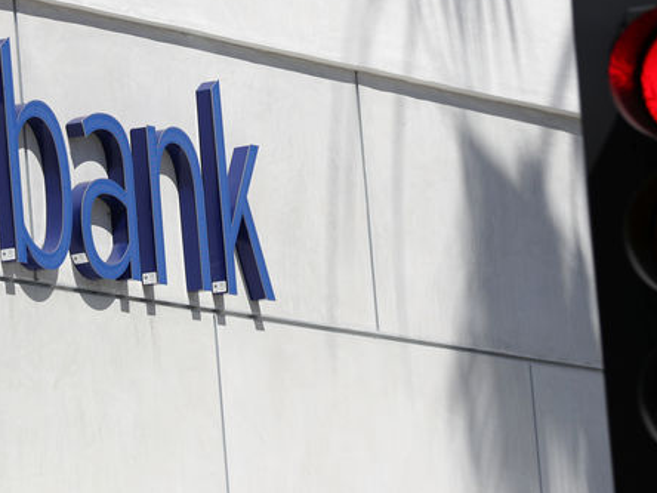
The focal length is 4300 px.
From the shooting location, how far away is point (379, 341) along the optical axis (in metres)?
28.9

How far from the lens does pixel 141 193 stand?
2577 centimetres

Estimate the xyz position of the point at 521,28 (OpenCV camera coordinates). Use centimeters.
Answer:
(144, -162, 3202)

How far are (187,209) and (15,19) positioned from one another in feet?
6.96

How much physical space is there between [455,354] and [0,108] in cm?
674

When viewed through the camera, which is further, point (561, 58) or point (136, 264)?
point (561, 58)

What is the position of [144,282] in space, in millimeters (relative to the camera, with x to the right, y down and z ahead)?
(-1091, 210, 25460)

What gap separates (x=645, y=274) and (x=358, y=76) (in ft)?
69.3

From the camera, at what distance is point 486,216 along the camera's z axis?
3122cm

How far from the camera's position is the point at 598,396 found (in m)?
32.7

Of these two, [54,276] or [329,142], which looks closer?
[54,276]

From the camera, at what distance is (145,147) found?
25766 millimetres

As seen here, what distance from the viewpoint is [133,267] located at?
25.3m

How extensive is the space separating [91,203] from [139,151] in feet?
3.44

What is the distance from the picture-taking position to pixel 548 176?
32481mm

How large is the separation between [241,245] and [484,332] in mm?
4097

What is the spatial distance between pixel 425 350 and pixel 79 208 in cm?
534

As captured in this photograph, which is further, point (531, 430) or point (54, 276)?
point (531, 430)

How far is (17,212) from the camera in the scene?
23.9m

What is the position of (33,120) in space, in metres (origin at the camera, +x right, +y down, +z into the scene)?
(-1.68, -0.72, 24.43)

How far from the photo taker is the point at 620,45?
28.2 feet
